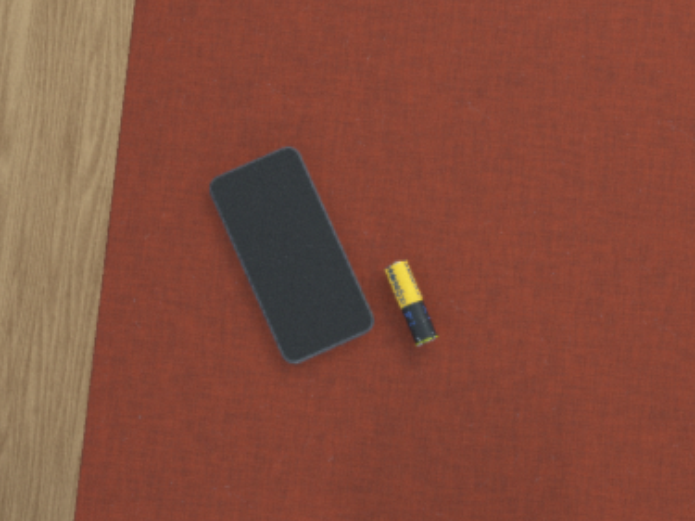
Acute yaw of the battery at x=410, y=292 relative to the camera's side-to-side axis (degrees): 68
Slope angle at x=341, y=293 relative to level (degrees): 0
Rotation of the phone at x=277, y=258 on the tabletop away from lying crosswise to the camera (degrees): 66
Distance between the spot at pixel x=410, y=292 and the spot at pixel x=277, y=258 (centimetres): 10.7
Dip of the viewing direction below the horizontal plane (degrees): 80
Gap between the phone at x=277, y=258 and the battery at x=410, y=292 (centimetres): 2.2
